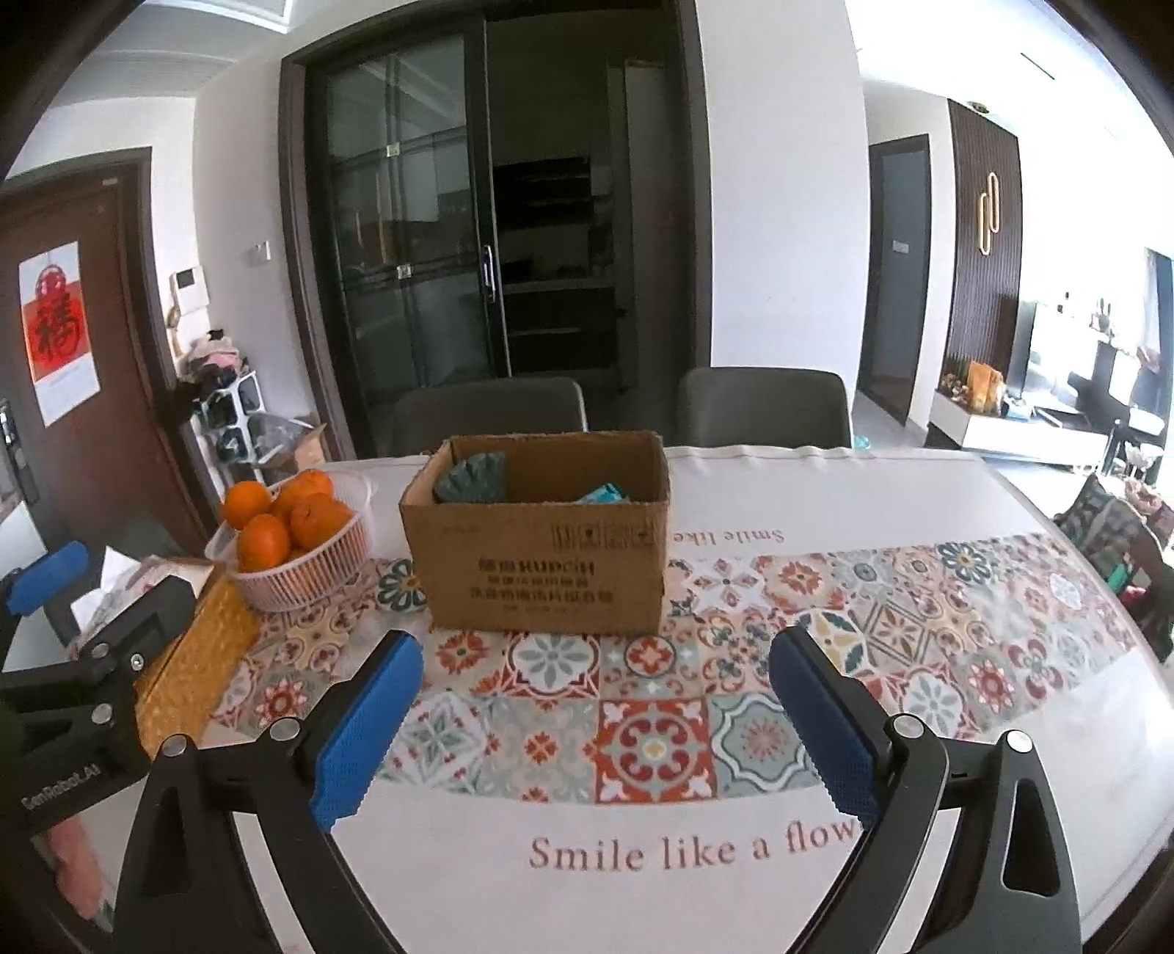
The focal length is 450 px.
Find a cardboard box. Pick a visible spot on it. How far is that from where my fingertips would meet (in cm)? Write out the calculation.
Where the fingertips would meet: pixel (597, 630), depth ≈ 12.9 cm
Cardboard box: pixel (544, 561), depth ≈ 38.2 cm
Ahead = object depth − fingertip depth = 38.2 − 12.9 = 25.3 cm
Right of the fingertips ≈ -4.3 cm
Down from the fingertips ≈ 1.1 cm
Distance = √(ahead² + right² + down²) = √(25.3² + (-4.3)² + 1.1²) = 25.7 cm
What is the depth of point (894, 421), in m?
2.717
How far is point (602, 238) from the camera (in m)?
1.498
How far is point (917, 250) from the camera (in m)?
2.138
